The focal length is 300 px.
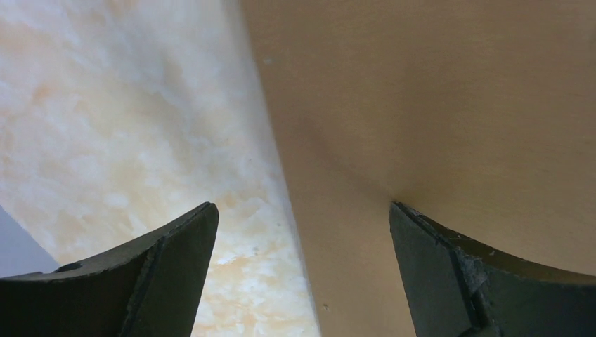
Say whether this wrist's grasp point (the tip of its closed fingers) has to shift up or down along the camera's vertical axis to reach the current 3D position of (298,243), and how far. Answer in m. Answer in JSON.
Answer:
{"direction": "down", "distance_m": 0.039}

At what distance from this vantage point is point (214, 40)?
0.179 meters

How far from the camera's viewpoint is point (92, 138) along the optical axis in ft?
0.681

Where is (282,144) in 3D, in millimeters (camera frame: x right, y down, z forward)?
(-13, -16, 197)

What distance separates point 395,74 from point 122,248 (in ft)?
0.443

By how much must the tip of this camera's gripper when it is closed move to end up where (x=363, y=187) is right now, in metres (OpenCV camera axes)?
(0.036, -0.008, 0.032)

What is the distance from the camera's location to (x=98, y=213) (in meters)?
0.231

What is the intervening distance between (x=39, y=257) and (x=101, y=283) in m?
0.263

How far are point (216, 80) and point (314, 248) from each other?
13.2 cm

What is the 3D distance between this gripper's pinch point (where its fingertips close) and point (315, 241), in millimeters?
76

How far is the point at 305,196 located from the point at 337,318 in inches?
4.44

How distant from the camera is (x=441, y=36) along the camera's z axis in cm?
13.7

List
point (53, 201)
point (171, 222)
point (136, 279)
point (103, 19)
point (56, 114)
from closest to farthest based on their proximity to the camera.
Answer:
point (136, 279), point (171, 222), point (103, 19), point (56, 114), point (53, 201)

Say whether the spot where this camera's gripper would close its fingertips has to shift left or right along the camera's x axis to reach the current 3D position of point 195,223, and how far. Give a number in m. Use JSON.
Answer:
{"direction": "left", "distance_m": 0.042}

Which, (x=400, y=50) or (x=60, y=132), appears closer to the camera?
(x=400, y=50)

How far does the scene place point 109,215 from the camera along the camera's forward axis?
0.232 m

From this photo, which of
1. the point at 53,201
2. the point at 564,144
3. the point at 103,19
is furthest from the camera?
the point at 53,201

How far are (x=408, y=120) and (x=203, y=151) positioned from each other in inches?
5.24

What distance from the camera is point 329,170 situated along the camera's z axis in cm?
18.9

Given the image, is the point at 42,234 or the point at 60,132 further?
the point at 42,234

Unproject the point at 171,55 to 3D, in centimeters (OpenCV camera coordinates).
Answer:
(-8.0, -6.9, 18.3)

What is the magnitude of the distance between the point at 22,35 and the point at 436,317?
0.867ft

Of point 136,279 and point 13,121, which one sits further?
point 13,121

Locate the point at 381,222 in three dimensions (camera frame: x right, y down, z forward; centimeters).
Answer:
(4.8, 3.3, 18.6)

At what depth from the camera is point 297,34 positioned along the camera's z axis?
16.3 centimetres

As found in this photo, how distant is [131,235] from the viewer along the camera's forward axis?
0.238 meters

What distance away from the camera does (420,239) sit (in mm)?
108
